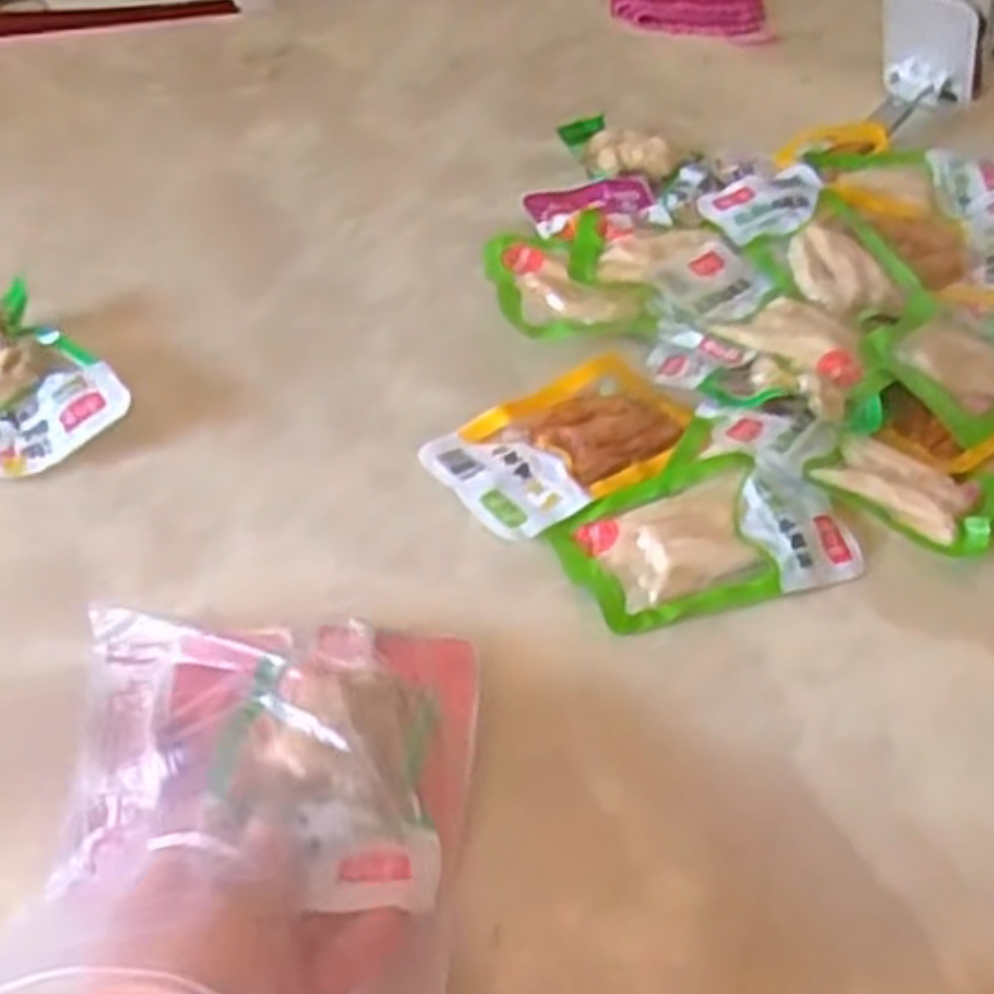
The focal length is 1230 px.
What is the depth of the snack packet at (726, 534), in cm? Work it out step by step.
Opposite edges: (565, 574), (834, 508)
Real span ≈ 12.8 cm
Span in pixels = √((834 − 565)² + (574 − 508)²) = 277 px
Distance from the camera = focal length × real span ÷ span in pixels = 1230 × 12.8 ÷ 277 = 56.8 cm
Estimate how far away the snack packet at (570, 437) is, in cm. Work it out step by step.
Opposite edges: (464, 507), (672, 397)
Real span ≈ 11.7 cm
Span in pixels = √((672 − 464)² + (507 − 397)²) = 235 px
Distance from the camera = focal length × real span ÷ span in pixels = 1230 × 11.7 ÷ 235 = 61.2 cm
